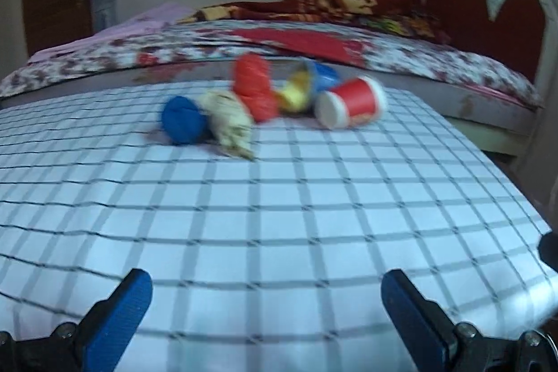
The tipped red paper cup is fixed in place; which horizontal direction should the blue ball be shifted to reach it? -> right
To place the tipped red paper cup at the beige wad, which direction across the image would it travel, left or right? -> left
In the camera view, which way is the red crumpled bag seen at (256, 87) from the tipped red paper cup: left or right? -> left
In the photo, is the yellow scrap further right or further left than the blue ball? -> right
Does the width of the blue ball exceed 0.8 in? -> Yes.
